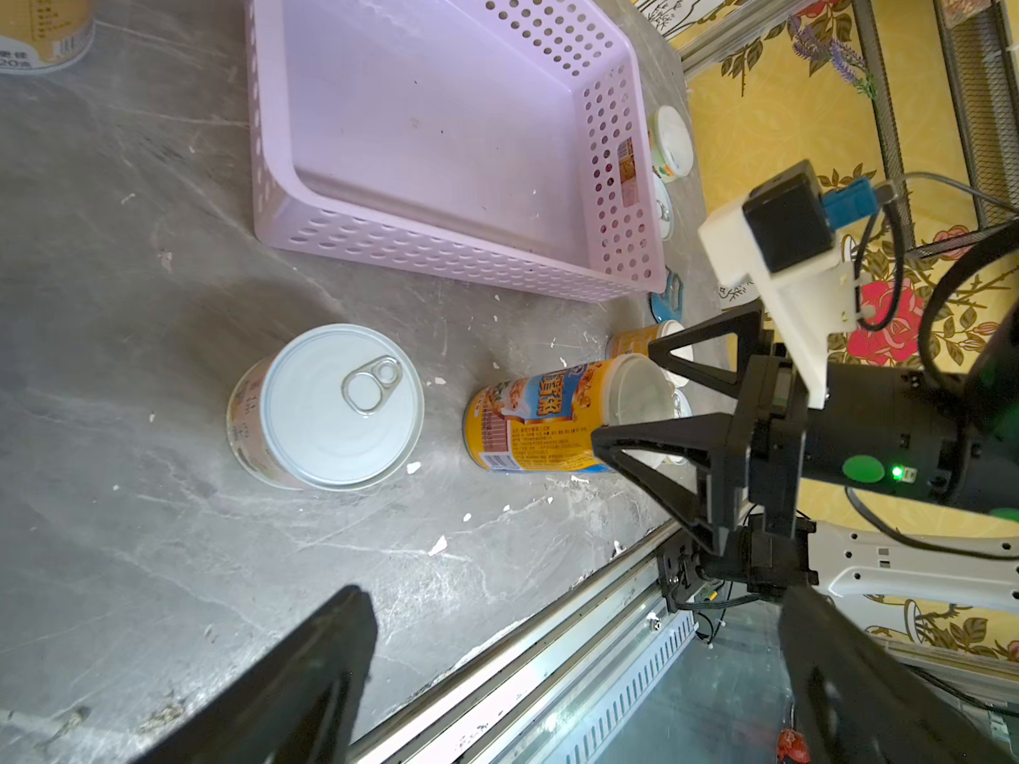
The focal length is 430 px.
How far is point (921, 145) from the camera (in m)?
0.64
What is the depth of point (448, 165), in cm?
34.8
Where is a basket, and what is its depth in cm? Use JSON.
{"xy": [449, 136], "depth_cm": 35.3}
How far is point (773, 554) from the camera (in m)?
0.47
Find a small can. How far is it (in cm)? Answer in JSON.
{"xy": [530, 420], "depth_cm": 28.0}
